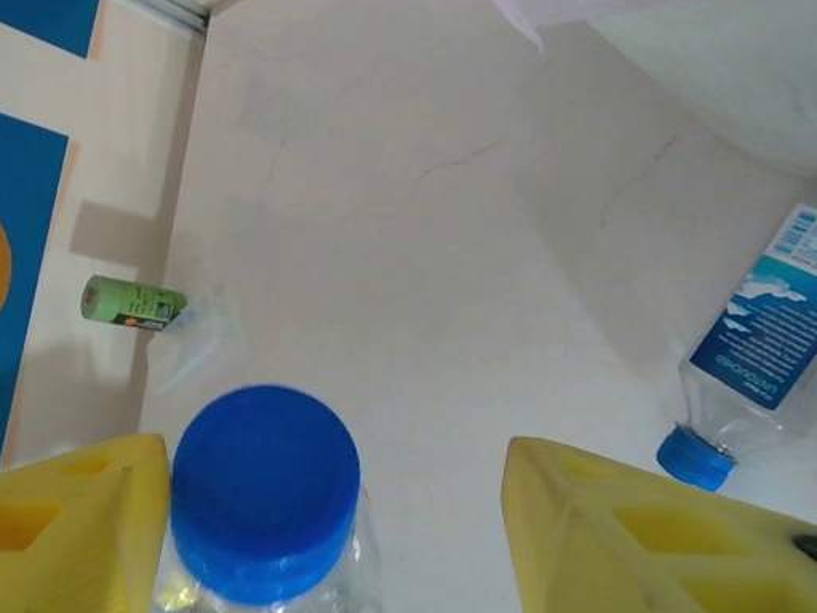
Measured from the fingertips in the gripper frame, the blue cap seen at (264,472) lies 0.4 inches to the left, 0.1 inches down and 0.0 inches forward.
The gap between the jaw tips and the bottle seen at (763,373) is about 10.7 inches.
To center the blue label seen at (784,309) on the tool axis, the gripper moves 8.0 inches to the right and 3.2 inches down.
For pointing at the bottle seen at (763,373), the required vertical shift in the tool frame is down.
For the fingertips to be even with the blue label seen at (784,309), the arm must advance 6.7 inches.
